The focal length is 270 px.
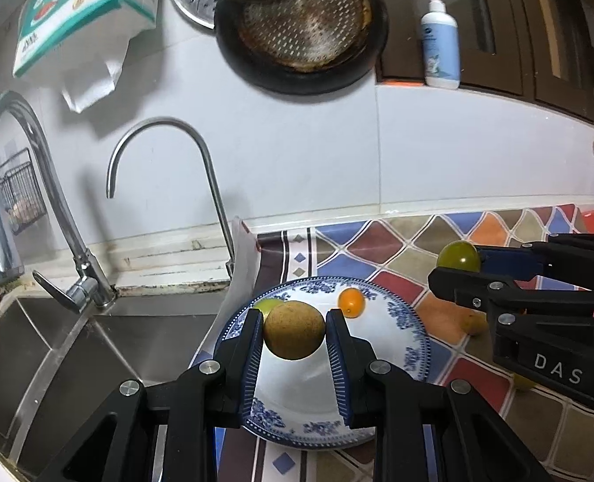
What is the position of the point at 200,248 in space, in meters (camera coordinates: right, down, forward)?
(-0.162, 0.012, 0.439)

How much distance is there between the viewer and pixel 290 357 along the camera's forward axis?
0.11 metres

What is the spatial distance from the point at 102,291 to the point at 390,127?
54.3 centimetres

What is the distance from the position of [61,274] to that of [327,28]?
70.2 centimetres

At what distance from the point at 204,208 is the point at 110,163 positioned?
223 millimetres

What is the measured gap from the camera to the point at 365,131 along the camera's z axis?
14.29 inches

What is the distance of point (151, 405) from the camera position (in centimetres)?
5.9

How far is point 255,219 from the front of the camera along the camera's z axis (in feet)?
1.41

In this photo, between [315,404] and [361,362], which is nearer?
[361,362]

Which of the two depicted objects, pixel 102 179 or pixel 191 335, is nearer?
pixel 191 335

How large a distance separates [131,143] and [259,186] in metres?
0.23

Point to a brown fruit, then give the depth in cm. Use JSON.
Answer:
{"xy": [293, 329], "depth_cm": 10.9}

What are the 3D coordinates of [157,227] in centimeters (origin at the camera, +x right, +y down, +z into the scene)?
(-24.6, -2.5, 43.4)

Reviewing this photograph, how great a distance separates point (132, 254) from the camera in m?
0.45

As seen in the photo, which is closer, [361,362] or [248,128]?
[361,362]

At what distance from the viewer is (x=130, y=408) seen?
0.05 m

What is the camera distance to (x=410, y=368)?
217 millimetres

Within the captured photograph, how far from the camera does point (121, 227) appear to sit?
431 millimetres
